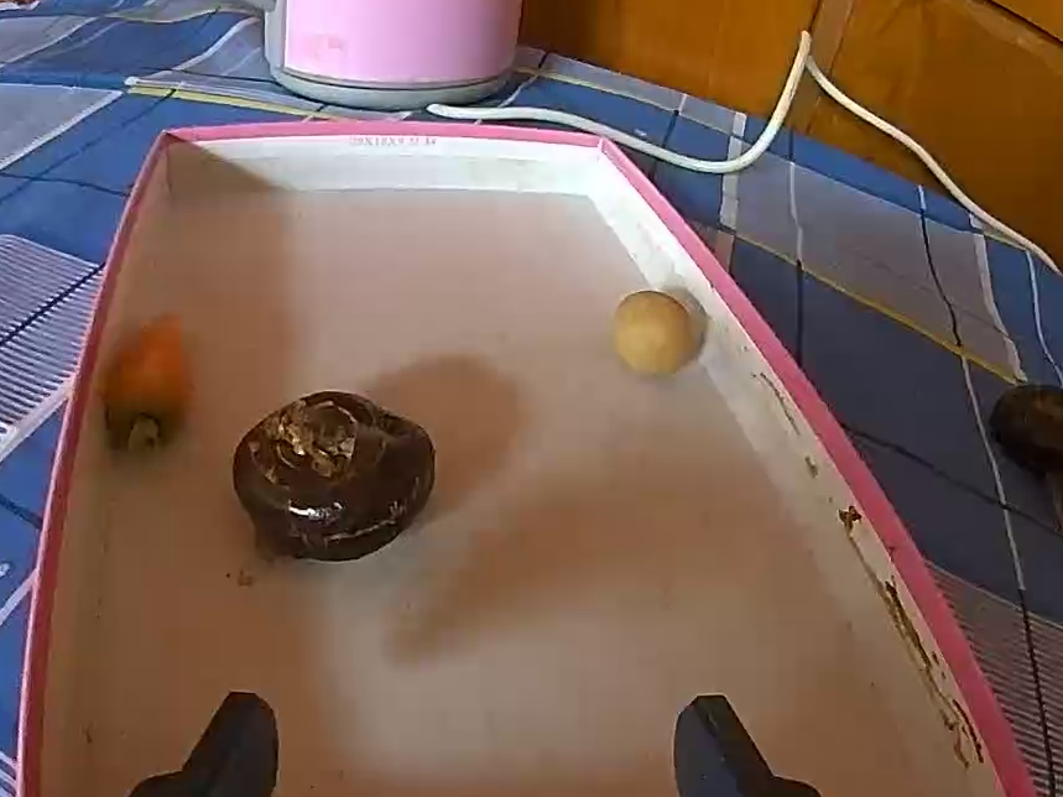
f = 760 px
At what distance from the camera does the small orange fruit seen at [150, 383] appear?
That's 17.5 centimeters.
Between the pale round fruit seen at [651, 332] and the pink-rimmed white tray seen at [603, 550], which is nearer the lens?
The pink-rimmed white tray is closest.
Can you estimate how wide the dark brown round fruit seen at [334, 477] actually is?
4.4 centimeters or so.
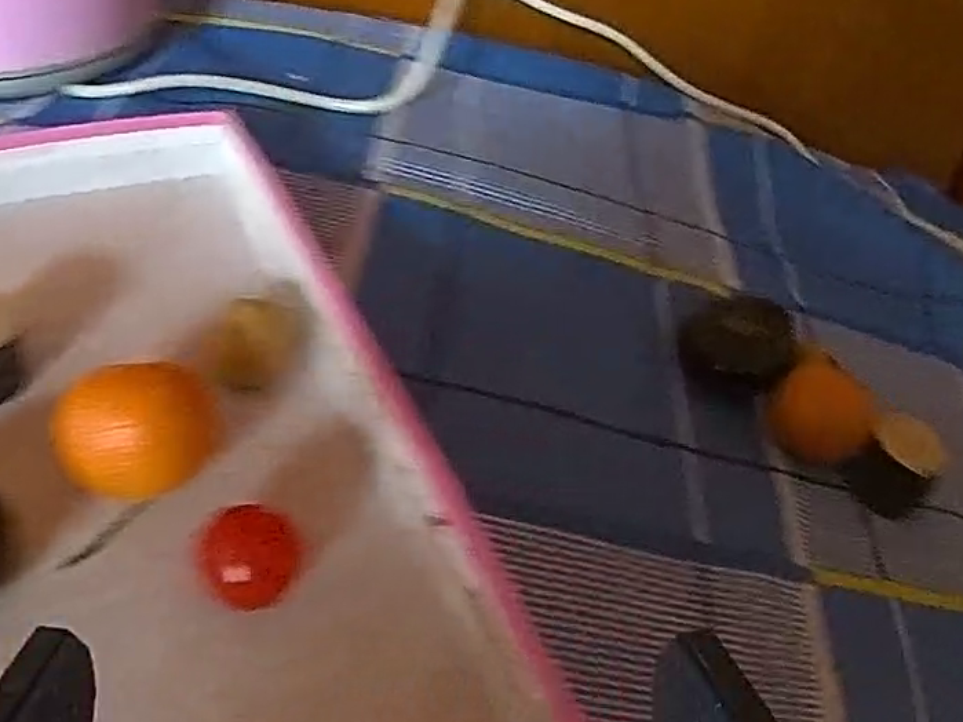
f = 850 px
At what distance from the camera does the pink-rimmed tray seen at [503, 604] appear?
That's 18.7 centimeters.
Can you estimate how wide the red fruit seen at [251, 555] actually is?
2.5 centimeters or so.
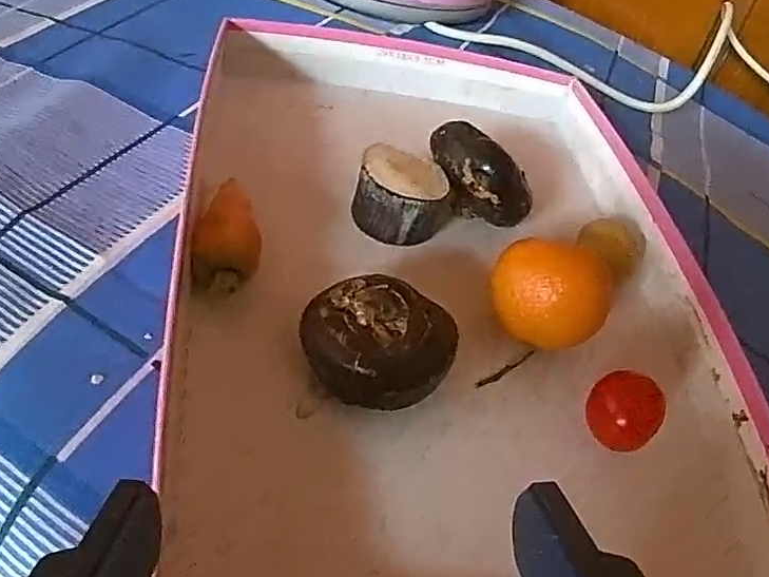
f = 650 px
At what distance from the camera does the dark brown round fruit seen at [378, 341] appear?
That's 17.5 centimeters.
